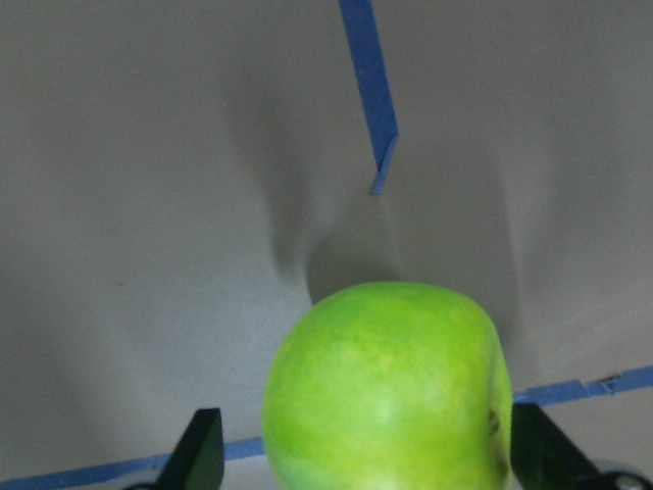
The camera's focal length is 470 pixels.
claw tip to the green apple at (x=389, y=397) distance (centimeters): 4
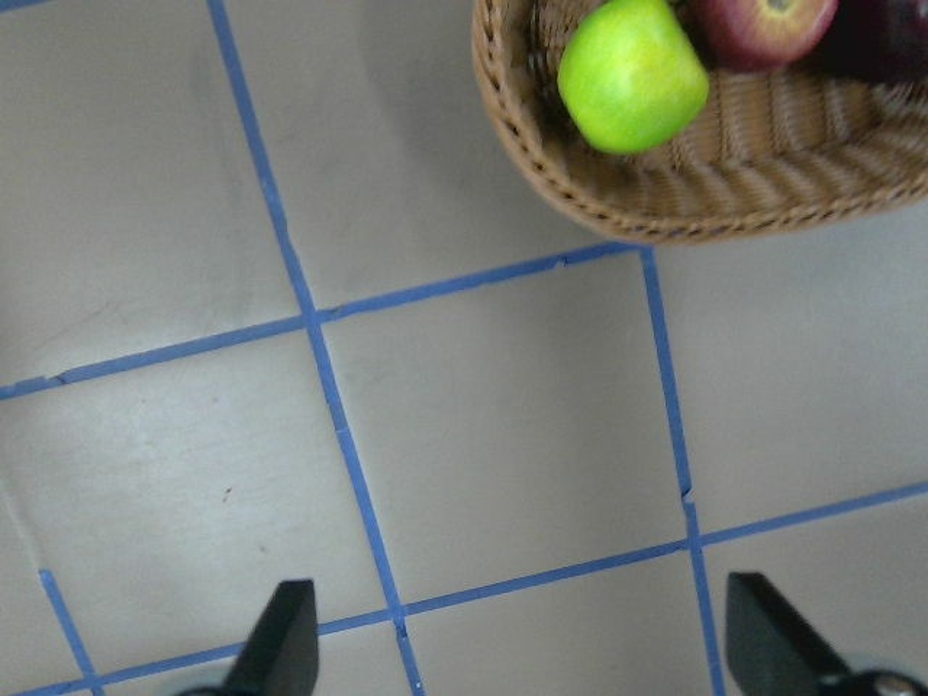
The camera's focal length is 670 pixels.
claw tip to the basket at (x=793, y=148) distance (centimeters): 39
